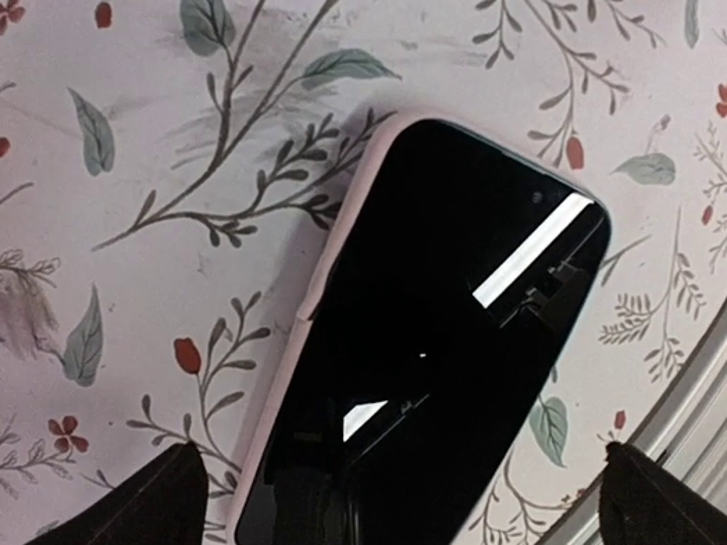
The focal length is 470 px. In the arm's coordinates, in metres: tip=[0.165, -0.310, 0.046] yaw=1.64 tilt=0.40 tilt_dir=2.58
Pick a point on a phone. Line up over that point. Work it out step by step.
Phone: pixel (458, 264)
Spot straight below the gripper: (376, 416)
Offset right in the image ~ 0.021 m
Offset up in the image ~ 0.041 m
Image right, in the arm's axes = (cos(yaw), sin(yaw)) = (cos(1.64), sin(1.64)) = (-0.069, 0.998)
Image up, in the arm's axes = (-sin(yaw), cos(yaw)) = (-0.998, -0.069)
Move = offset right * image right + offset up * image up = 0.021 * (-0.069, 0.998) + 0.041 * (-0.998, -0.069) = (-0.042, 0.018) m
Goal = tip + move = (0.165, -0.310) + (-0.042, 0.018) = (0.123, -0.292) m
Length of the move = sqrt((-0.042)**2 + 0.018**2) = 0.046 m
Lined up before the move (within 0.02 m)? 0.046 >= 0.02, so no
